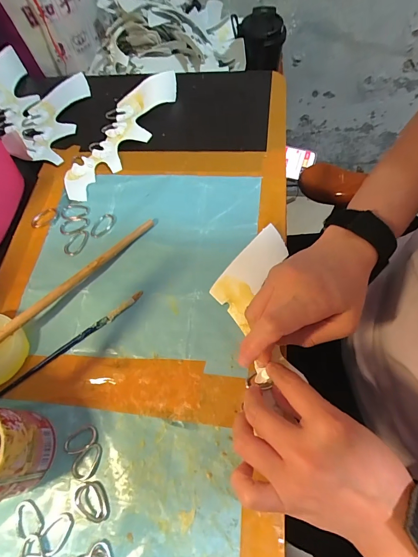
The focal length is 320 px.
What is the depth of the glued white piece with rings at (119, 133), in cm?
42.9
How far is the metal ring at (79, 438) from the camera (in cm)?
27.6
